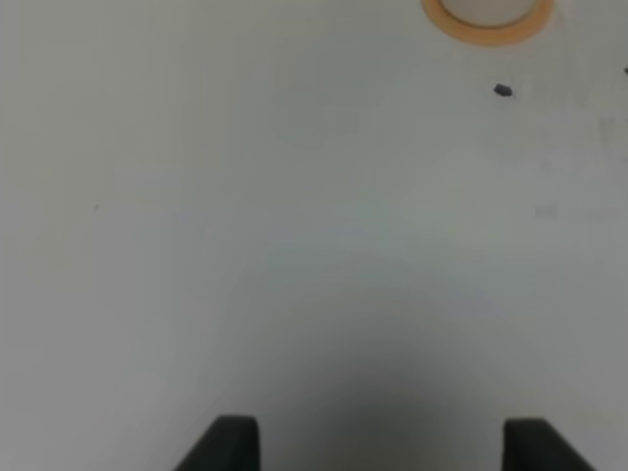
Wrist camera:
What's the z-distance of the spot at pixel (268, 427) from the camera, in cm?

34.8 cm

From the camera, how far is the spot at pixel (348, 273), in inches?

15.2 in

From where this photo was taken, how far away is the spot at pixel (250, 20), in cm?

47.8 cm

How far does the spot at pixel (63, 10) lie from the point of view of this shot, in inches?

19.0 in

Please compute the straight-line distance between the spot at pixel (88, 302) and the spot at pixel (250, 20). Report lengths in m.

0.189 m

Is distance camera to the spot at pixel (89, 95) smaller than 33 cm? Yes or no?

no

